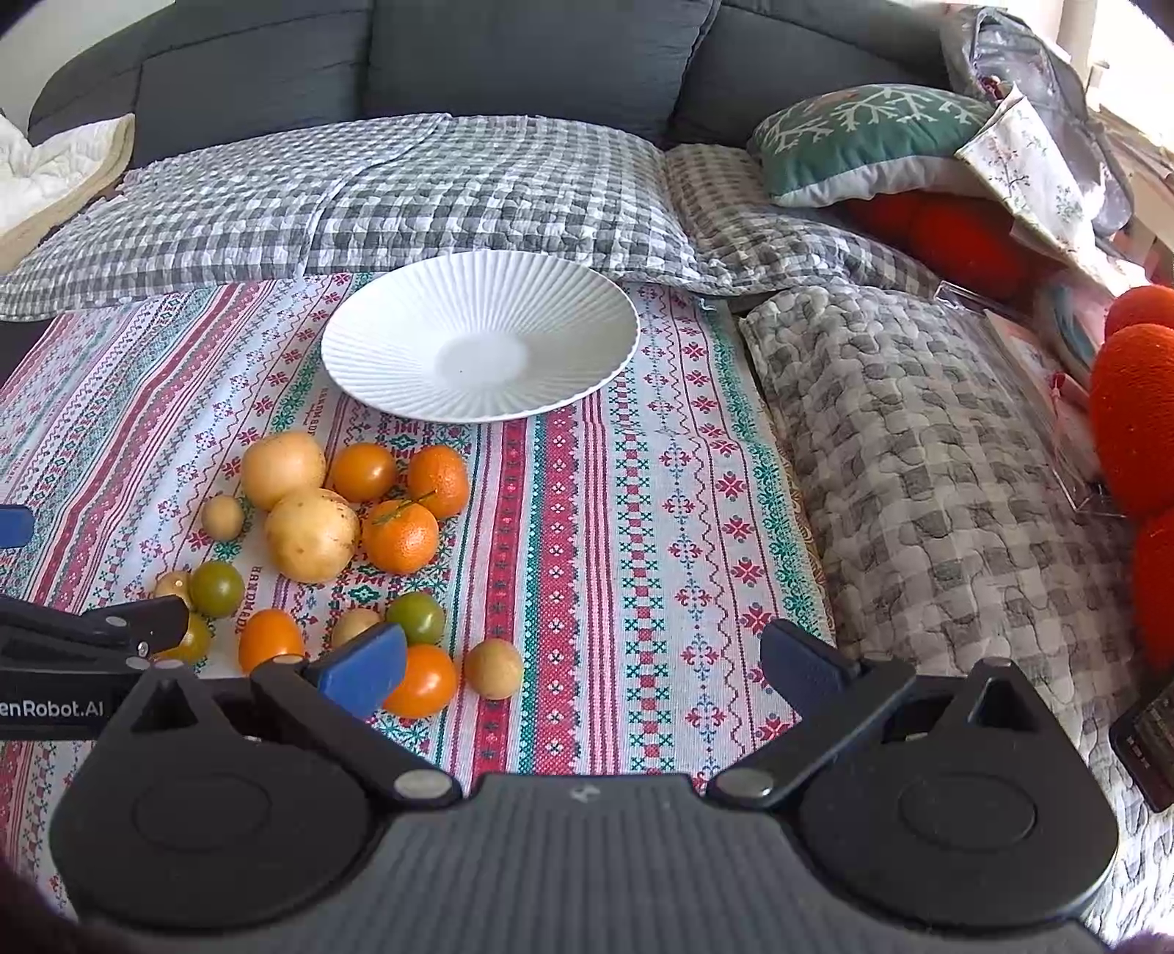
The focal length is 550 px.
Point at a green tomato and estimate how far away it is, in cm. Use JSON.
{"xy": [422, 617], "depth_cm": 22.9}
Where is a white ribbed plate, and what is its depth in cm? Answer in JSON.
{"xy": [470, 336], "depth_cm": 39.0}
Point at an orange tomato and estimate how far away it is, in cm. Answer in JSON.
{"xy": [425, 690], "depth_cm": 20.6}
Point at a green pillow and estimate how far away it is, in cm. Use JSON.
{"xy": [878, 137], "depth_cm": 38.7}
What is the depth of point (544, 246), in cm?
43.4
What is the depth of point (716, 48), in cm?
65.4
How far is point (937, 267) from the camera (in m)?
0.448
